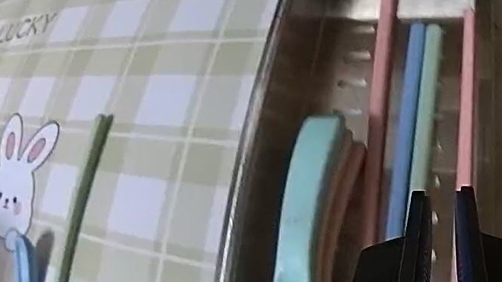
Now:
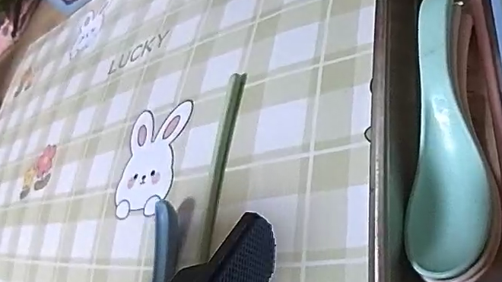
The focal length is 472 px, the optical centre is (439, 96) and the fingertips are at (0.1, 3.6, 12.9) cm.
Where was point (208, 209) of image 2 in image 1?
[61, 276]
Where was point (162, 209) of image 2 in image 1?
[22, 247]
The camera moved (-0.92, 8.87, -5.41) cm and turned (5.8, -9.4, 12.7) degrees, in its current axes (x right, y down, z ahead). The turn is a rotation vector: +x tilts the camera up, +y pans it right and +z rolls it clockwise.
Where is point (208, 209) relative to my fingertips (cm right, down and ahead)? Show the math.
Same point in image 1: (61, 276)
Lens distortion: too large to triangulate
Estimated depth ≈ 25.3 cm
Right of the camera ≈ -13.8 cm
Down from the camera ≈ 6.8 cm
From the fingertips = (right, down, depth) − fingertips = (-13.8, 6.8, 25.3) − (0.1, 3.6, 12.9) = (-13.9, 3.2, 12.4) cm
Between the fingers? no
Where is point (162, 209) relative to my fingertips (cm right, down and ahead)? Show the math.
Same point in image 1: (22, 247)
Lens distortion: too large to triangulate
Estimated depth ≈ 25.7 cm
Right of the camera ≈ -17.7 cm
Down from the camera ≈ 7.2 cm
From the fingertips = (right, down, depth) − fingertips = (-17.7, 7.2, 25.7) − (0.1, 3.6, 12.9) = (-17.8, 3.6, 12.8) cm
Between the fingers? no
